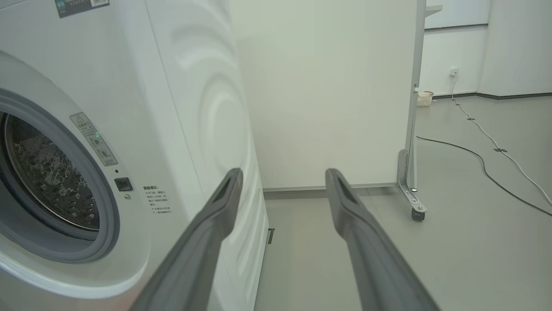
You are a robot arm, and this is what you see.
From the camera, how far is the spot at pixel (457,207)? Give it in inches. 33.9 inches
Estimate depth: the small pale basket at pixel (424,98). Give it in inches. 104.1 inches
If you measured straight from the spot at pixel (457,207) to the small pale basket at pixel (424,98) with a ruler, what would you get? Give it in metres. 2.367 metres
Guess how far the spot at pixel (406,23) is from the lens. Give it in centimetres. 70.4 centimetres
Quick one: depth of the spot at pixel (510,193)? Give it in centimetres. 89.2 centimetres
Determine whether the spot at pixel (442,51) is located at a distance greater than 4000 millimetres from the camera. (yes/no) No
